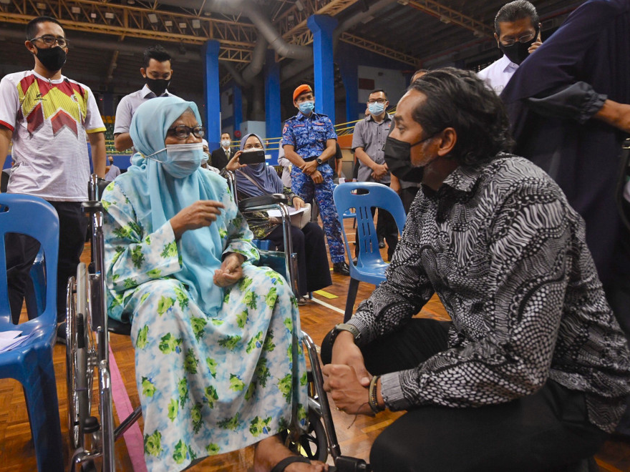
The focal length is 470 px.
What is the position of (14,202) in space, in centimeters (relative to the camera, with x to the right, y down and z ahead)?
(-93, -11, 146)

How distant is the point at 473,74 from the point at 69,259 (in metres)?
1.91

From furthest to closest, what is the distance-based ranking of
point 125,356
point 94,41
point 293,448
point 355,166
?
point 94,41 > point 355,166 > point 125,356 > point 293,448

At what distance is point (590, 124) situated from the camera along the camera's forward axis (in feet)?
4.46

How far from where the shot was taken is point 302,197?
3705mm

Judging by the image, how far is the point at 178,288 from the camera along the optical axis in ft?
4.03

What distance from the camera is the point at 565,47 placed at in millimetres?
1317

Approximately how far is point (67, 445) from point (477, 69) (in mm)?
12551

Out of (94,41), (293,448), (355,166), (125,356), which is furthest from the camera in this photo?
(94,41)

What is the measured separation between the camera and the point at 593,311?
909mm

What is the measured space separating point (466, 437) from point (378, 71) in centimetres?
1401

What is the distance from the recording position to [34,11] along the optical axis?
35.2ft

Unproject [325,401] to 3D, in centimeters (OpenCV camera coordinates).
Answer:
(3, 42, 119)

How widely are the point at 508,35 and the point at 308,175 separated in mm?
1960

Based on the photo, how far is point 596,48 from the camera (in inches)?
52.5

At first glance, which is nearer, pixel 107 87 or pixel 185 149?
pixel 185 149

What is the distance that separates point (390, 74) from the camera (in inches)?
554

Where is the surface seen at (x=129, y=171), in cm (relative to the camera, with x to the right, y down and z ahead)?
(-57, -20, 146)

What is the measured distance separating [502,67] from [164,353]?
1962mm

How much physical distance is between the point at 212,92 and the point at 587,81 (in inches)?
459

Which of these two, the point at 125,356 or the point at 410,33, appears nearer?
the point at 125,356

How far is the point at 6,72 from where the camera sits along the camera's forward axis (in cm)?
1486
